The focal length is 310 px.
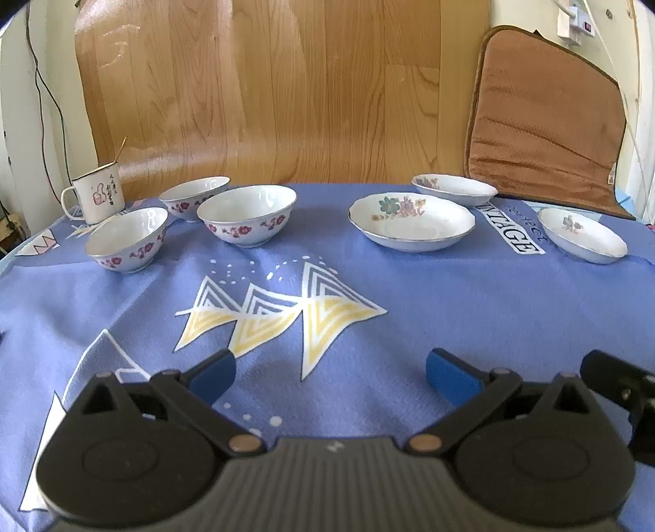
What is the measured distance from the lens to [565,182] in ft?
1.381

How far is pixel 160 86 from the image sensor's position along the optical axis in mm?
397

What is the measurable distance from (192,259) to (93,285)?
0.113 metres

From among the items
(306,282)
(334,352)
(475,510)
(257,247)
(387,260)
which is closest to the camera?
(475,510)

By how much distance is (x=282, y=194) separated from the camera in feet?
0.938

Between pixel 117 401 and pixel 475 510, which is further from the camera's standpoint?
pixel 117 401

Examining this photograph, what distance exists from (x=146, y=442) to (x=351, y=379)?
0.364ft

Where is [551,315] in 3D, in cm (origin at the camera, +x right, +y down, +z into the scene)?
(15.5, 2.4, 17.7)

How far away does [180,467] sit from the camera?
0.047 metres

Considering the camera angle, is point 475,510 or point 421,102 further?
point 421,102

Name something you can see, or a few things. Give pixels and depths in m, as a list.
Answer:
- worktop (409,295): 0.205 m

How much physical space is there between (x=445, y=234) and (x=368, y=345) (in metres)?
0.158

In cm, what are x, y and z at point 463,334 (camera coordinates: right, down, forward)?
(7.9, 3.3, 17.3)

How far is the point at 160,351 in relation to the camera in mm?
166

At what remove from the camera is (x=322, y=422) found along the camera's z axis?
5.15 inches

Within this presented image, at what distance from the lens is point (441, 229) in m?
0.282

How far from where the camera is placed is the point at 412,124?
44.0cm

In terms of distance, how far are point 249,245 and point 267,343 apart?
122 millimetres
